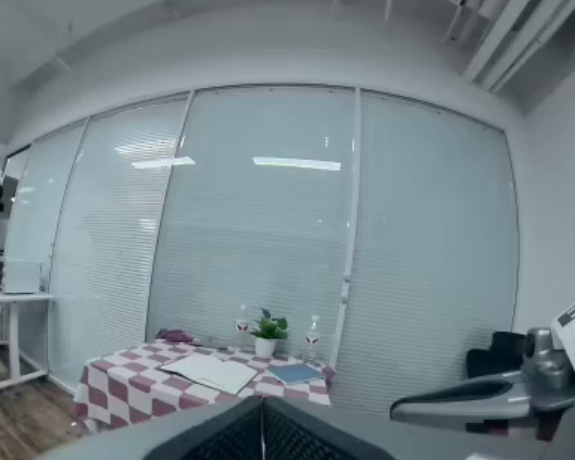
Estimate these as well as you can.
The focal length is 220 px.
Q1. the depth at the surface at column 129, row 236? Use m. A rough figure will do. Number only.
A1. 1.24

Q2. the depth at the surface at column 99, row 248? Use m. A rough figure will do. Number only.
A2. 1.24

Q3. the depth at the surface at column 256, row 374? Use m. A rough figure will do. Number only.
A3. 0.71

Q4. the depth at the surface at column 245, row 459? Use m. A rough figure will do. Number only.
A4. 0.06

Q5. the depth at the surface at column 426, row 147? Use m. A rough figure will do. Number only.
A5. 1.30

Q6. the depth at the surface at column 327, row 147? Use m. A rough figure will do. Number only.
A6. 1.32

